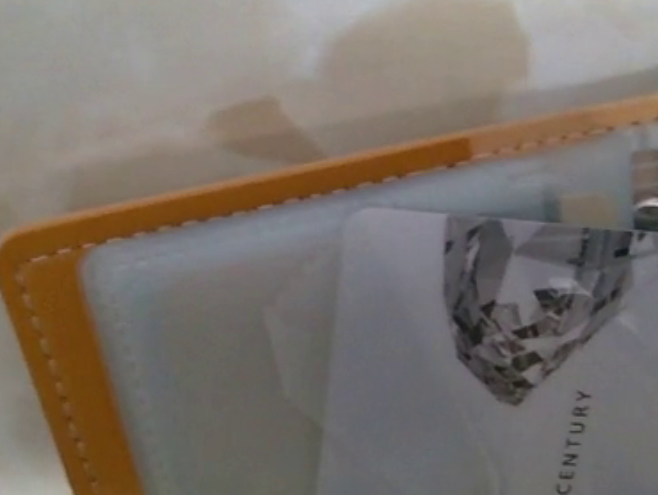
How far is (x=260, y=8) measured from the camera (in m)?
0.085

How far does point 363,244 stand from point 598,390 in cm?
3.5

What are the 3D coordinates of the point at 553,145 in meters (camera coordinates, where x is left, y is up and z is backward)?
(-0.027, 0.012, -0.087)

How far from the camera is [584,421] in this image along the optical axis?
87 mm

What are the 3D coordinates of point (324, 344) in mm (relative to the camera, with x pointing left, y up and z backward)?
(1, -12, -83)

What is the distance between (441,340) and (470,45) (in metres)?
0.036

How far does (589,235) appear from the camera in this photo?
0.082m

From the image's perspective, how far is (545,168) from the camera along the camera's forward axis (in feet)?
0.278

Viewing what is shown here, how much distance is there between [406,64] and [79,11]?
0.039 metres

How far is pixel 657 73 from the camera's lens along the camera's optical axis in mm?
90

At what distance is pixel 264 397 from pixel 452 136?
0.130ft

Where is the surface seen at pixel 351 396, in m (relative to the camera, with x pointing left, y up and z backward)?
(-0.003, -0.018, -0.085)

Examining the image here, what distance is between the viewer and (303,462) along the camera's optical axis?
8.6 centimetres

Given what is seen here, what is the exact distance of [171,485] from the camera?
0.290 feet

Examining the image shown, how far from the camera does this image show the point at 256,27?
86mm

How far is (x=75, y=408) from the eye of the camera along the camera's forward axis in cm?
8.9

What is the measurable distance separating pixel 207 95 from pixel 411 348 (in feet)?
0.129

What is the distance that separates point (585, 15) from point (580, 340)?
40mm
